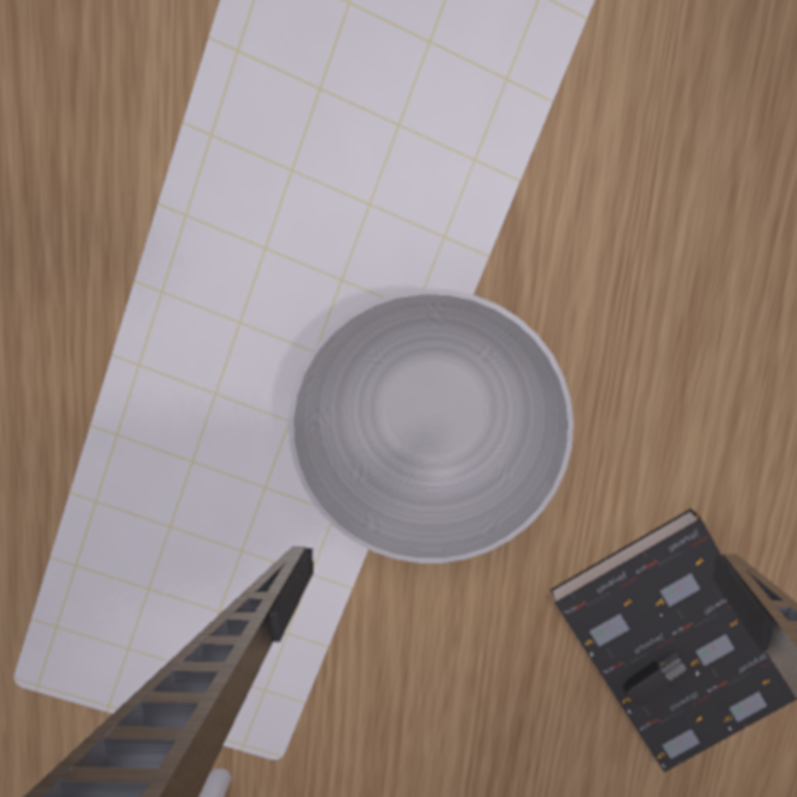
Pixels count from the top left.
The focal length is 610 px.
side-to-side offset of the book from fingertips
Round it.
Answer:
My estimate is 13 centimeters to the right.
In which direction and by how much should the end effector translate sideways to align with the cap? Round it.
Answer:
20 centimeters to the left or so.
left or right to line up w/ the plug?
Answer:
Right, as far as I can tell.
Vertical offset of the book w.r.t. gripper axis, gripper frame. Round it.
Answer:
Nudge it 19 centimeters down.
The plug relative to the end effector axis, up/down, as seen from the wrist camera? Round it.
Answer:
Offset is 23 centimeters down.
What side-to-side motion aligns the claw with the bowl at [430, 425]? Round it.
Answer:
My estimate is 4 centimeters to the left.
From the fingertips, how far forward (along the gripper axis) is the bowl? Round it.
Answer:
That'd be 26 centimeters.
Could you tell me the side and height adjustment to line the gripper up with the point at [405, 787]? Round it.
Answer:
7 centimeters to the left and 34 centimeters down to line up with the point at [405, 787].
